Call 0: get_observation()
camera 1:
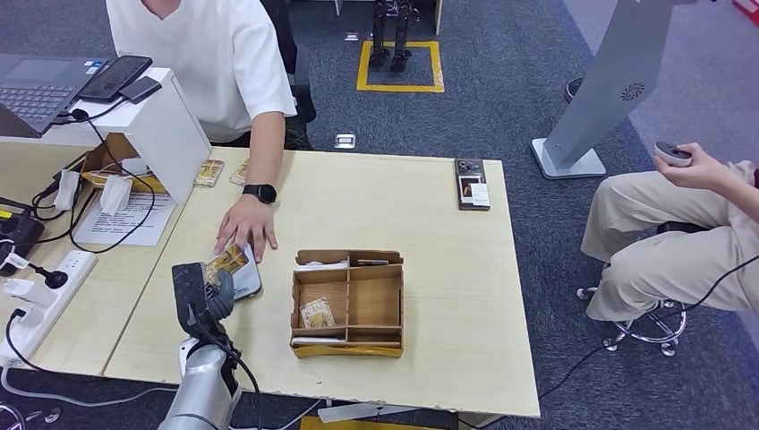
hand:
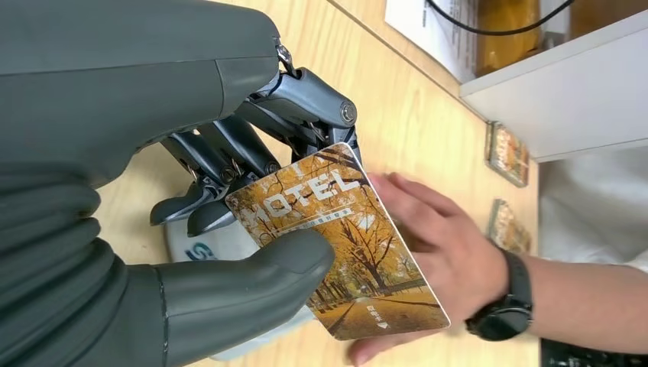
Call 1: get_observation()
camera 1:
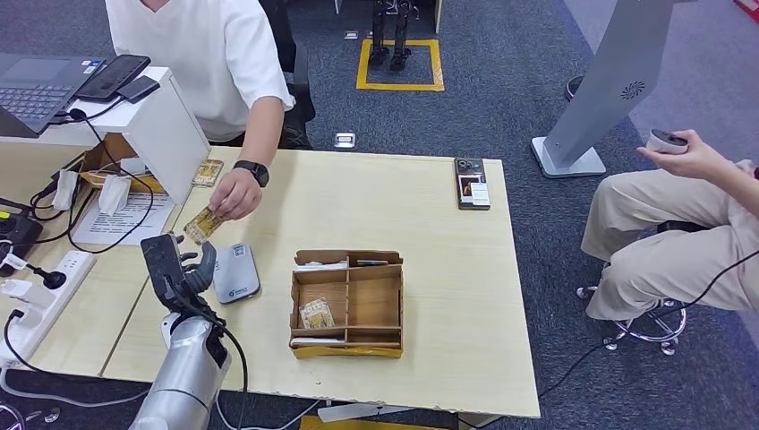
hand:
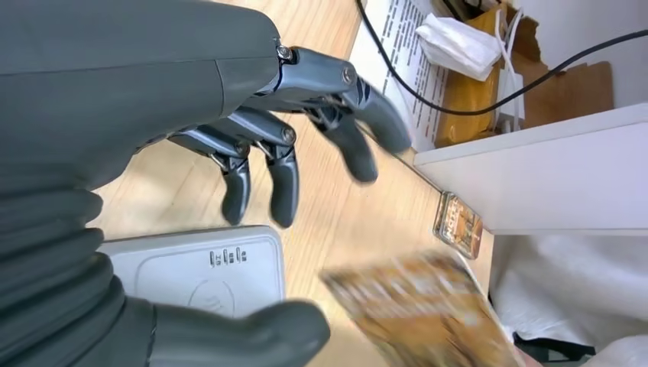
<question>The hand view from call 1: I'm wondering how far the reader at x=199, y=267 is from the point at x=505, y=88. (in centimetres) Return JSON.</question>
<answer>{"result_cm": 36.5}</answer>
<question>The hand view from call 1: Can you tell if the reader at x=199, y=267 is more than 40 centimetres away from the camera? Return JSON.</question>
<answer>{"result": false}</answer>
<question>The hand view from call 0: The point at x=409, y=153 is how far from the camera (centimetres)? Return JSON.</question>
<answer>{"result_cm": 28.7}</answer>
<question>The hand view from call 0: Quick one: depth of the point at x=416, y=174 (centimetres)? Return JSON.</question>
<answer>{"result_cm": 28.9}</answer>
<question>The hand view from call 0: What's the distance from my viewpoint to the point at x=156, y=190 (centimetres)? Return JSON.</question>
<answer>{"result_cm": 17.0}</answer>
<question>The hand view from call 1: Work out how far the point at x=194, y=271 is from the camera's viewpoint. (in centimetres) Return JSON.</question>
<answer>{"result_cm": 17.4}</answer>
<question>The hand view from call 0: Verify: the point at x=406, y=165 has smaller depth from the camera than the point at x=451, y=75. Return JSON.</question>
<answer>{"result": true}</answer>
